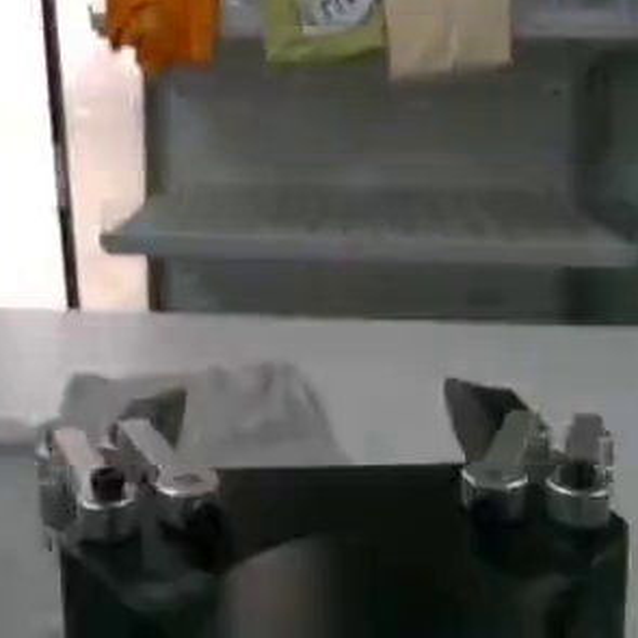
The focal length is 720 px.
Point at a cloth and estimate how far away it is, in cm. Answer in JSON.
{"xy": [446, 3], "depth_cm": 110.1}
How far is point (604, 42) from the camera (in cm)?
114.4
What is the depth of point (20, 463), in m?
0.441
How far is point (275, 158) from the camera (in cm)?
156.0
